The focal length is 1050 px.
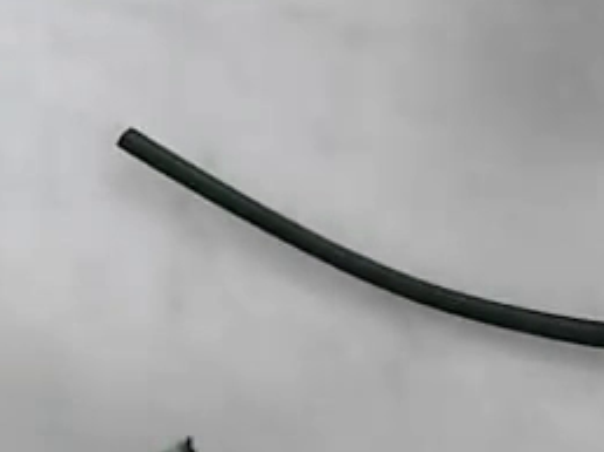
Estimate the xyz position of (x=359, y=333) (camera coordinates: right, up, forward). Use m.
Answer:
(0.009, -0.017, 0.167)

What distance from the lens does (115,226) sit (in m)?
0.174

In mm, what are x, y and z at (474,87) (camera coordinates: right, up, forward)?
(28, 22, 173)

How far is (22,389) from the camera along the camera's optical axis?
0.170 metres

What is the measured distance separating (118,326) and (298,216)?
3.4 centimetres

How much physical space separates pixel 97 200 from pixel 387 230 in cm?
4.8

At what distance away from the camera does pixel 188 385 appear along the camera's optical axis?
16.8 centimetres

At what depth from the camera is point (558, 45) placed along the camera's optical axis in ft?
0.569

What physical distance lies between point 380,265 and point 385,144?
2.1 cm

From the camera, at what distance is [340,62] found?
176 millimetres

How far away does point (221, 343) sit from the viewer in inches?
6.63

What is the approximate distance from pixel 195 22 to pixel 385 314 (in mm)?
59

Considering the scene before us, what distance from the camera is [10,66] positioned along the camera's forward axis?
0.592ft

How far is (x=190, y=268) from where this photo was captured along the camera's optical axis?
0.171 m

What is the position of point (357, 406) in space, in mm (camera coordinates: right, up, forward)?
(9, -28, 165)

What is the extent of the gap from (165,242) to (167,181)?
0.033ft

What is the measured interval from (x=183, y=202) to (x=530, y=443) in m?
0.067

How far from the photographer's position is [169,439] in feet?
0.544
